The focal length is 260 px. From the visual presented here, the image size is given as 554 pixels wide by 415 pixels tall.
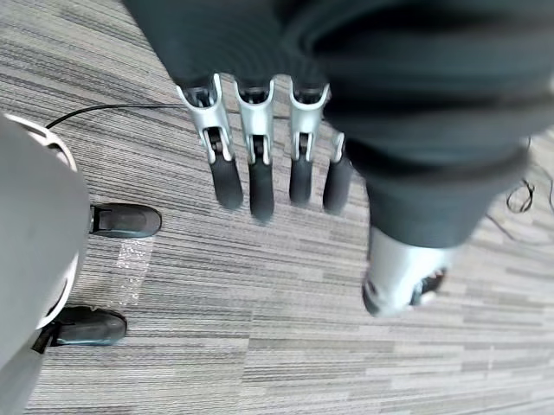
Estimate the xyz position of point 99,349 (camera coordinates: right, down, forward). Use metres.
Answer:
(-0.366, 0.268, 0.517)

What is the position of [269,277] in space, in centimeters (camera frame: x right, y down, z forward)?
(-3.9, 15.9, 66.5)

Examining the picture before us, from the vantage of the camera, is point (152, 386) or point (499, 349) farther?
point (499, 349)

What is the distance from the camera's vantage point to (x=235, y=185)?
148mm

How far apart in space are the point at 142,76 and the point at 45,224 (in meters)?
0.502

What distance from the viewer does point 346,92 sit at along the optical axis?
7.7 centimetres

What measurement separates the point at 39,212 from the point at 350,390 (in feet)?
2.857

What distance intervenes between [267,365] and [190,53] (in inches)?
28.75

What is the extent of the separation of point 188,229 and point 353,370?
0.633 m

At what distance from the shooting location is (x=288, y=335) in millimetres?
687

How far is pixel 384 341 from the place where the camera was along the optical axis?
2.728 feet

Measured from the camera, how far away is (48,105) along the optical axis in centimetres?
48.6

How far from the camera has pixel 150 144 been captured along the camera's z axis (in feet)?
1.821

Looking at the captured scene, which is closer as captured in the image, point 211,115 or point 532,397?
point 211,115

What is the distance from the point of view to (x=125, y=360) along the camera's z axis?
53.4cm

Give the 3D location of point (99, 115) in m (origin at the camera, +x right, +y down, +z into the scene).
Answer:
(-0.366, -0.196, 0.517)

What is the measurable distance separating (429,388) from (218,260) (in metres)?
0.890

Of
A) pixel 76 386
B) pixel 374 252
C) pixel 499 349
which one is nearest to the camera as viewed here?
pixel 374 252

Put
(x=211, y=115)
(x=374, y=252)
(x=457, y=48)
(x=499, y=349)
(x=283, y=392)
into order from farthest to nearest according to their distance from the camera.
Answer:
(x=499, y=349) → (x=283, y=392) → (x=374, y=252) → (x=211, y=115) → (x=457, y=48)

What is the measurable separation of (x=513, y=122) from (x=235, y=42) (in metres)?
0.087

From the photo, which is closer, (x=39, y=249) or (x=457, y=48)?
(x=457, y=48)

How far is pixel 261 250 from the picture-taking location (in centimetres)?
65.6

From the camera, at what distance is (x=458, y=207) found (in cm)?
11.0
